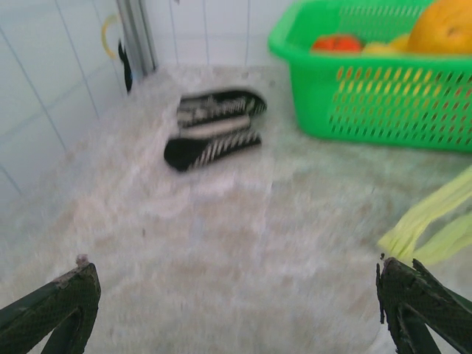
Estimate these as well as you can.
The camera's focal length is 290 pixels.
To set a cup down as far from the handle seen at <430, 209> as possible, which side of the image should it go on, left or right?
Left.
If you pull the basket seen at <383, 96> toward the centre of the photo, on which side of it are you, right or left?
Left.
